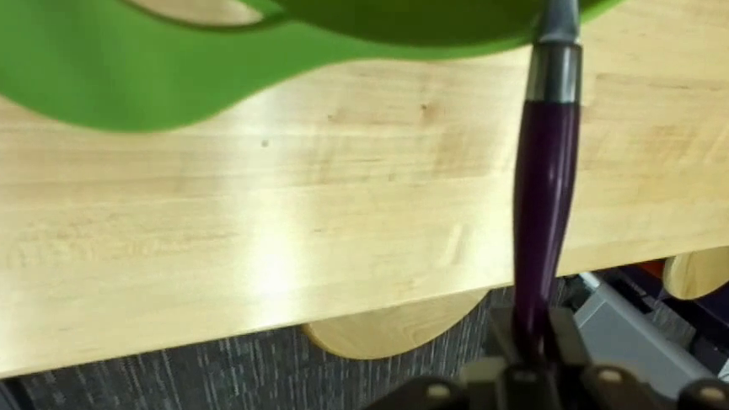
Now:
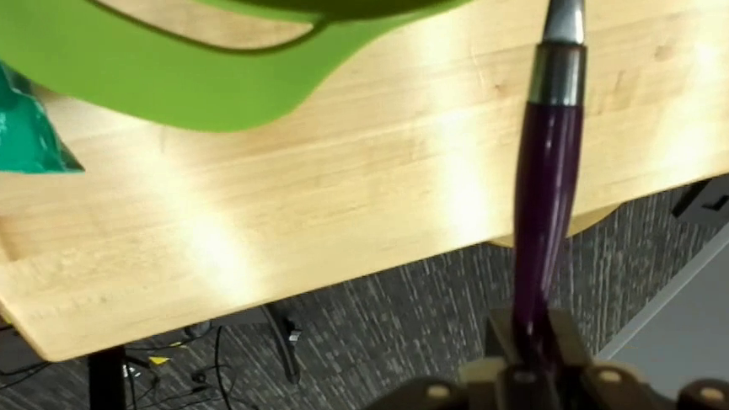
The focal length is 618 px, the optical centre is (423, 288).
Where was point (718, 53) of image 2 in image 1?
[627, 130]
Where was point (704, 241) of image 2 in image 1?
hidden
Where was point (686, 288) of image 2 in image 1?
out of view
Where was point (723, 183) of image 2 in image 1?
hidden
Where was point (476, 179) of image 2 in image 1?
[379, 225]
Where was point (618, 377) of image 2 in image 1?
on the gripper
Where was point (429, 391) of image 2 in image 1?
on the gripper
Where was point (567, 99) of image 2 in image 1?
moved
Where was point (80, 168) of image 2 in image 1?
out of view
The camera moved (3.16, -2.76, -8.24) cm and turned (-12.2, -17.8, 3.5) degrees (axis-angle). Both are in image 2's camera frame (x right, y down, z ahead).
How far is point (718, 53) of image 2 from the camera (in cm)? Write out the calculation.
In image 1: (627, 130)
Lens distortion: small
Corrected for the turn = (627, 130) rotated by (12.2, 17.8, -3.5) degrees = (890, -90)
Parallax in x = 890 − 718 = 172 px
Pixels from centre = 890 − 423 = 467 px
Depth = (focal length × move right − pixels from centre × move ahead) ÷ parallax = (618 × 3.16 − 467 × (-8.24)) ÷ 172 = (1952.88 − (-3848.08)) ÷ 172 = 5800.96 ÷ 172 = 33.7 cm
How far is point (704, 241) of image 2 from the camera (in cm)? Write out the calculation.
In image 1: hidden, so can't triangulate
Estimated depth ≈ 235.1 cm
